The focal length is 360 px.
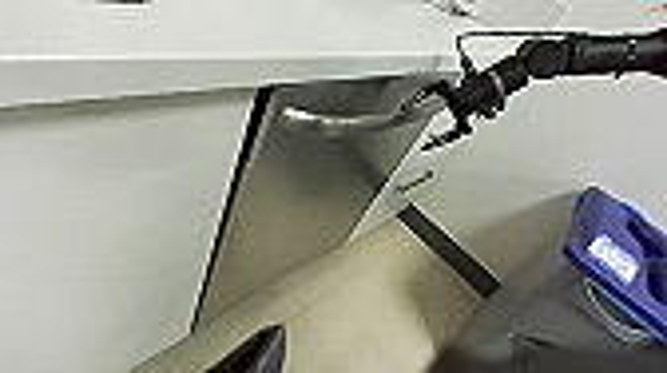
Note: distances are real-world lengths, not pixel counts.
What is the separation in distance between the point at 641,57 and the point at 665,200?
0.78 metres

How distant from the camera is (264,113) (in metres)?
0.50

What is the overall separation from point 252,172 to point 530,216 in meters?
1.19

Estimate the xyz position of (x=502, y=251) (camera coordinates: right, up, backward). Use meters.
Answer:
(0.691, -0.267, -1.474)

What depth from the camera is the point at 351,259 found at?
144.9 cm

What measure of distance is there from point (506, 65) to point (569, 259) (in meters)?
0.48

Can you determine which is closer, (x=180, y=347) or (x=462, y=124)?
(x=462, y=124)

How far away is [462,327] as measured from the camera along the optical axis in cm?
140.0

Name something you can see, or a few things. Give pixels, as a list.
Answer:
- bar handle [339, 121]

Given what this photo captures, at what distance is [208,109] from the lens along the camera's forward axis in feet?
1.43

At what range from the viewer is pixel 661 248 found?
918mm

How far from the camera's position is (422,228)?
1.67 metres

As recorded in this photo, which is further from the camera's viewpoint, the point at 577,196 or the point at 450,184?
the point at 450,184

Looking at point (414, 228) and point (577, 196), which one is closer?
point (577, 196)

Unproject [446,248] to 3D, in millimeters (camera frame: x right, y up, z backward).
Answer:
(509, -276, -1619)

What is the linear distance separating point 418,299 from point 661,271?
75.4 centimetres

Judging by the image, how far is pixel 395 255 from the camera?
1558 millimetres

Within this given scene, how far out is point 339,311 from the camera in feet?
4.09
